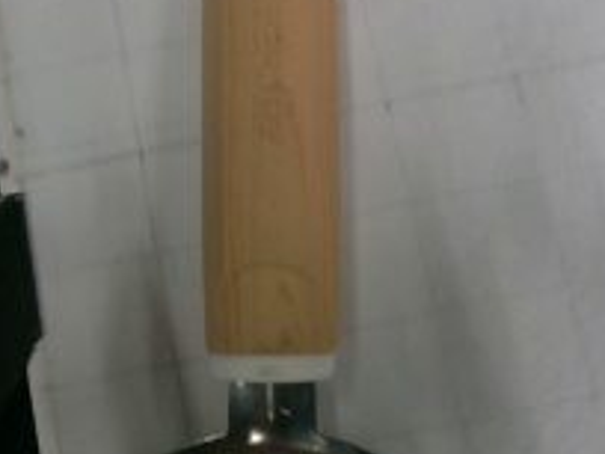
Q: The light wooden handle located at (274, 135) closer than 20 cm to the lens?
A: Yes
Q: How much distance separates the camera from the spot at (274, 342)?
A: The distance from the camera to the spot at (274, 342) is 10.5 cm.
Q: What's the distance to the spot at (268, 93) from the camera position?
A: From where the picture was taken, the spot at (268, 93) is about 10.7 cm away.
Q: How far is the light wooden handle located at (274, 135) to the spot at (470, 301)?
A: Between the light wooden handle located at (274, 135) and the spot at (470, 301), the distance is 4.7 cm.
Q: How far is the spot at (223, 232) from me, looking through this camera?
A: Relative to the camera, the spot at (223, 232) sits at a depth of 10.6 cm.
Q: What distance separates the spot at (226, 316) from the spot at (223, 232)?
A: Straight-line distance, the spot at (226, 316) to the spot at (223, 232): 1.4 cm.
